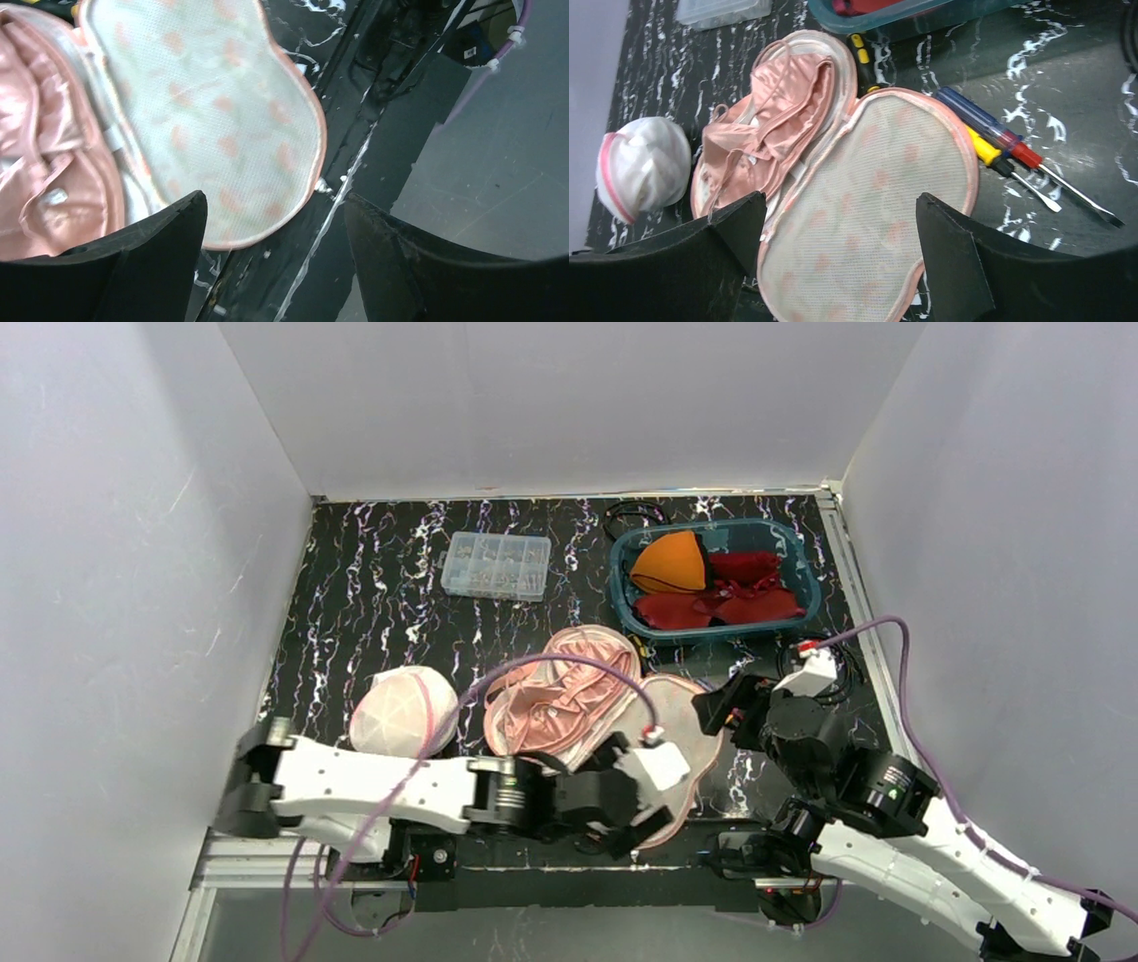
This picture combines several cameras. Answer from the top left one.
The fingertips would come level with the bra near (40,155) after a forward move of 9.2 cm.
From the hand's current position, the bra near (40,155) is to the left.
